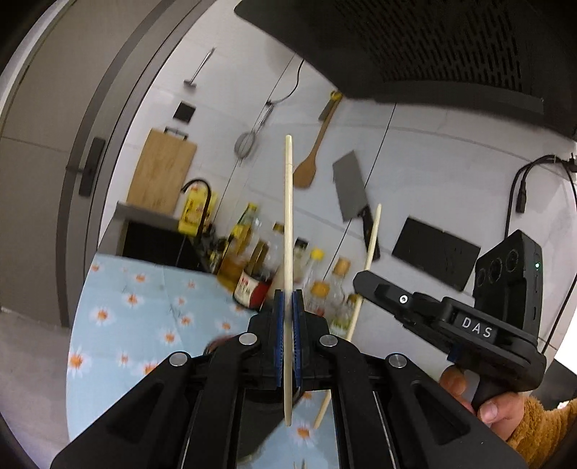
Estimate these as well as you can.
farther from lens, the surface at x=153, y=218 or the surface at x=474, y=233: surface at x=153, y=218
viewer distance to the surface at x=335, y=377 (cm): 6.3
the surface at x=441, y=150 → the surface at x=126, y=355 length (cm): 72.5
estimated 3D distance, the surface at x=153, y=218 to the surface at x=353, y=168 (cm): 89.5
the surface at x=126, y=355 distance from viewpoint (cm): 25.9
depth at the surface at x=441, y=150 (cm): 37.5
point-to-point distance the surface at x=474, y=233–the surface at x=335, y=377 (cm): 41.1
